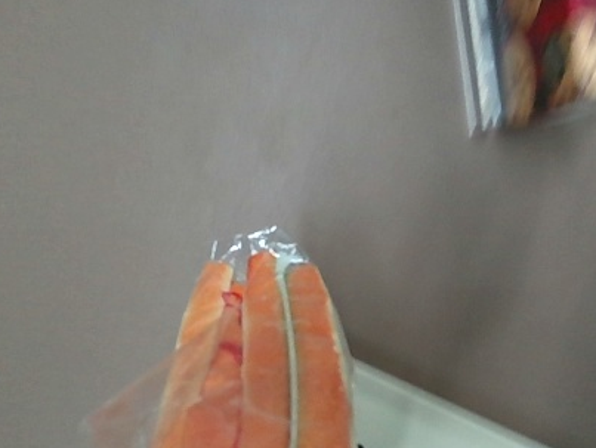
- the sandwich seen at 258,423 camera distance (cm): 14
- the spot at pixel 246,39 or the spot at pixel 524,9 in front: spot at pixel 524,9
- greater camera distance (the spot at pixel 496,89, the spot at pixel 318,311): spot at pixel 496,89
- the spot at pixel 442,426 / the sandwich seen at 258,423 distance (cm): 25
